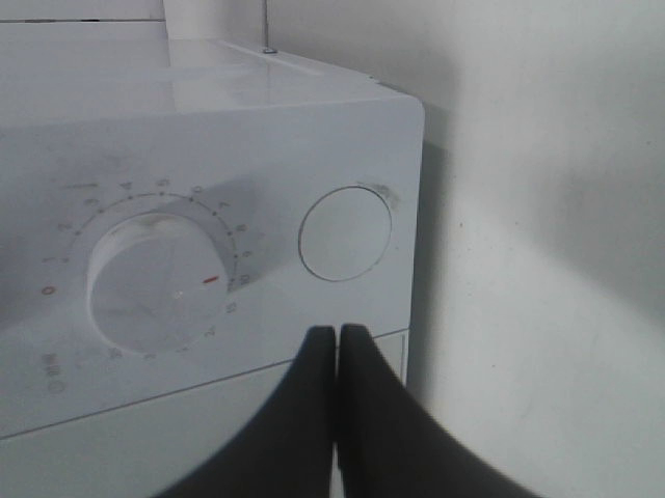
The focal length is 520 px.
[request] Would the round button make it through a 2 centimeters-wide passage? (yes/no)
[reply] no
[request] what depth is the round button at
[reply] Close to 18.1 centimeters.
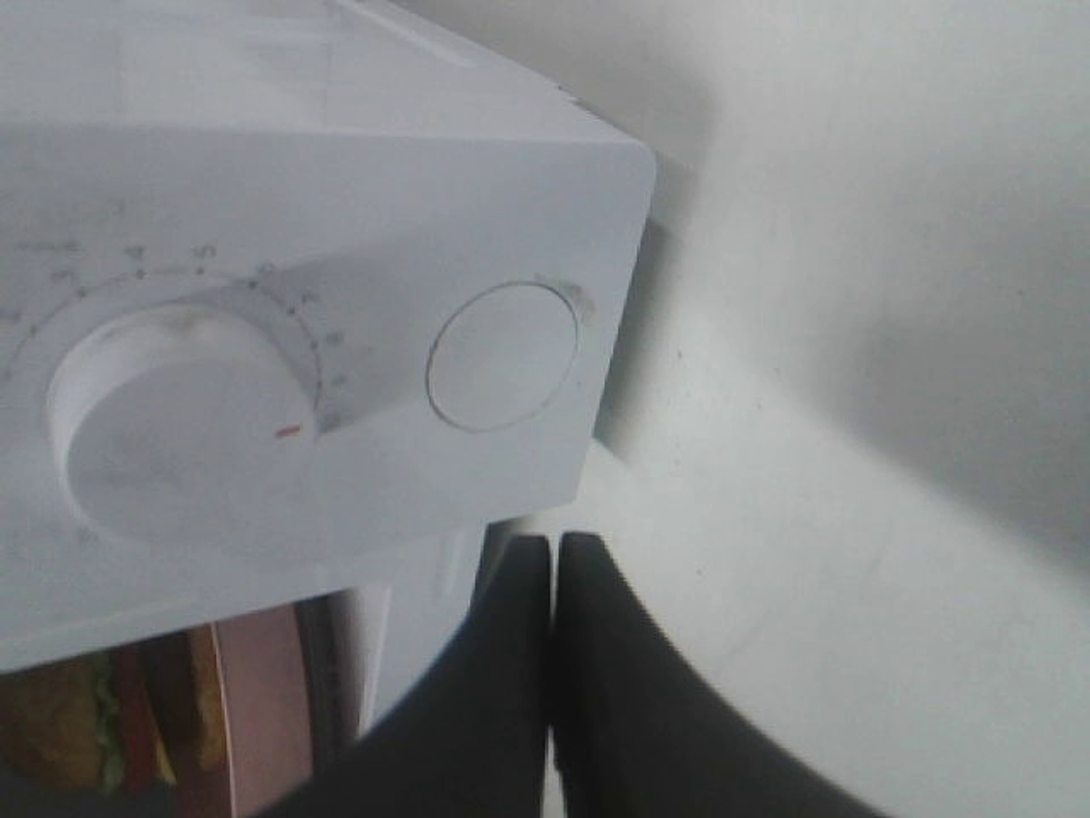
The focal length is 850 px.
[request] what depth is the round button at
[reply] Close to 17.7 centimeters.
